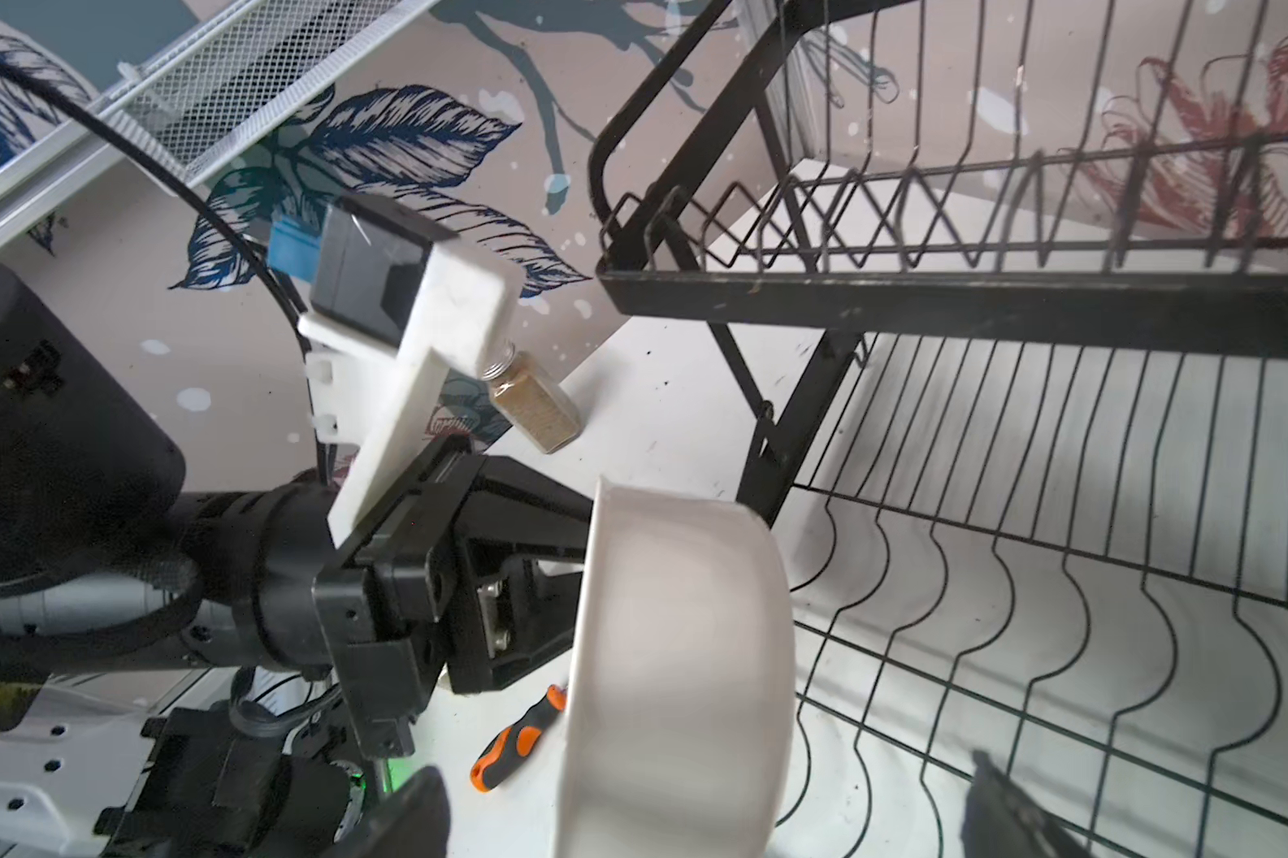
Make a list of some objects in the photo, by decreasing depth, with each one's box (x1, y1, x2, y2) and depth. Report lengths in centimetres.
- glass spice jar: [482, 343, 582, 453]; 51.8 cm
- orange black screwdriver: [470, 685, 567, 792]; 39.1 cm

